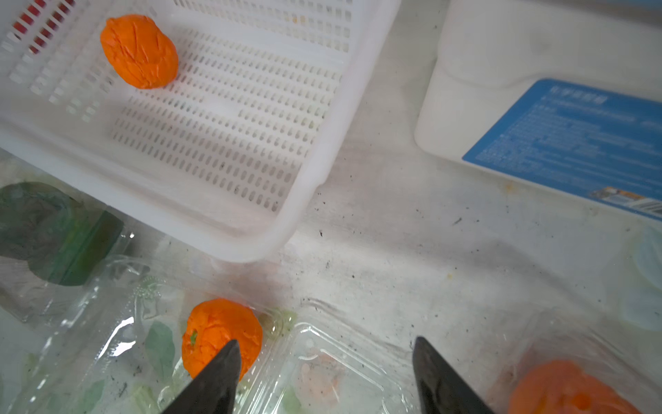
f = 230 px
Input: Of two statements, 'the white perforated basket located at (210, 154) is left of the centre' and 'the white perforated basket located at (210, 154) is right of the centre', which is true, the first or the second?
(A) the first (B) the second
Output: A
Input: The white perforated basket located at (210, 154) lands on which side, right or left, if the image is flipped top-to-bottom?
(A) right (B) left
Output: B
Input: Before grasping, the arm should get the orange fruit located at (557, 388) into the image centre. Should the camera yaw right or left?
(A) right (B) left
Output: A
